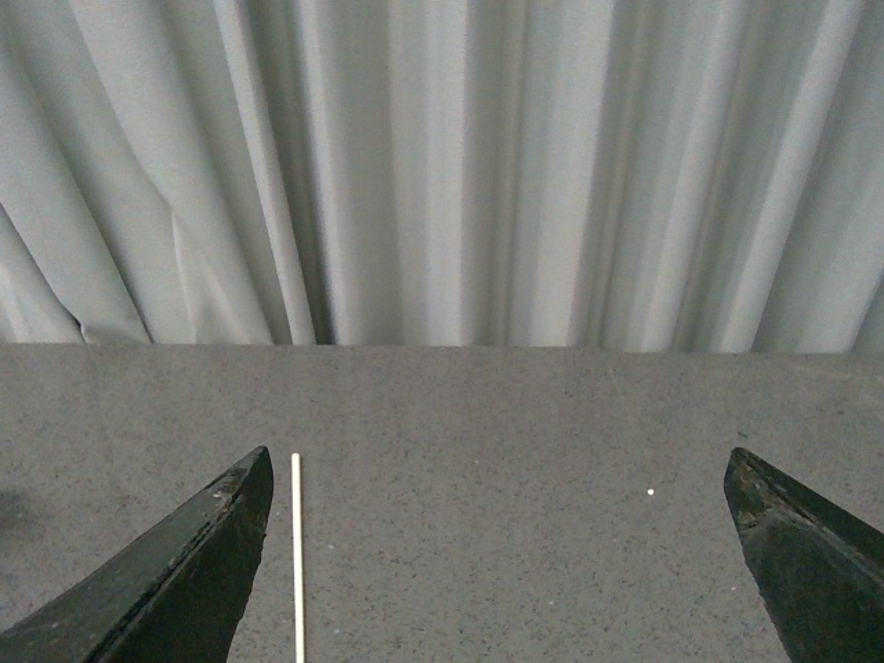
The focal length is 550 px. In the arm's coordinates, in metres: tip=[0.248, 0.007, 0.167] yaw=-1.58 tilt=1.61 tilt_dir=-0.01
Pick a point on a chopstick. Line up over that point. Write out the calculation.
Chopstick: at (297, 554)
Spot straight below the gripper: below the image
Gap right in the image ≈ -0.127 m
Gap up in the image ≈ 0.218 m
Image right, in the arm's axes = (cos(yaw), sin(yaw)) = (cos(-1.58), sin(-1.58)) = (-0.009, -1.000)
Image up, in the arm's axes = (-sin(yaw), cos(yaw)) = (1.000, -0.009)
Move = gap right × image right + gap up × image up = -0.127 × (-0.009, -1.000) + 0.218 × (1.000, -0.009) = (0.219, 0.125) m
New position = tip + move = (0.248, 0.007) + (0.219, 0.125) = (0.467, 0.132) m
Distance to move = √(0.219² + 0.125²) = 0.252 m
Already lined up (within 0.02 m)? 0.252 ≥ 0.02, so no
